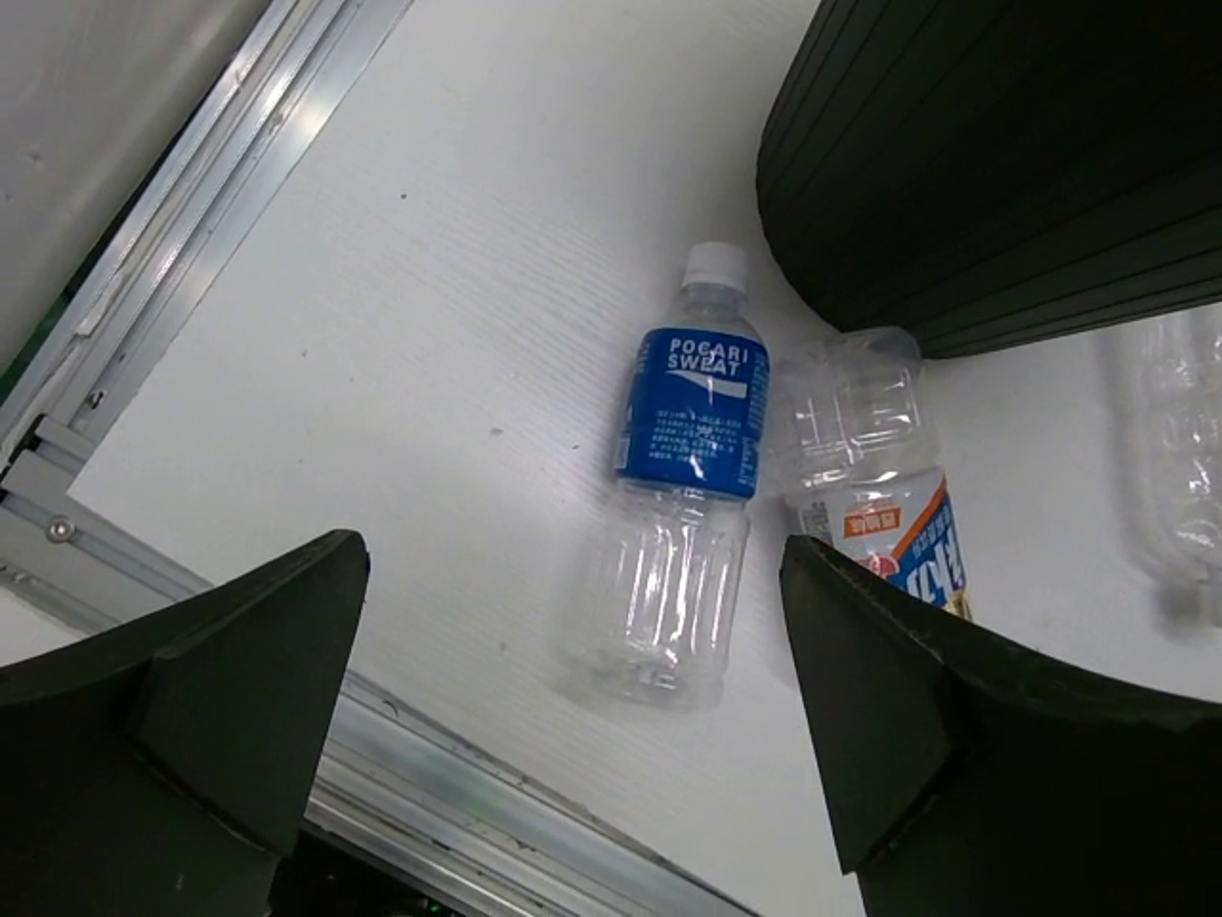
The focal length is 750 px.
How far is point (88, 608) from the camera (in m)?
0.351
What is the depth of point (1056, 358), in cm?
40.0
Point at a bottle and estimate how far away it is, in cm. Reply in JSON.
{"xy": [694, 415], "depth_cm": 31.8}
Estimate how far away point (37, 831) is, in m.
0.065
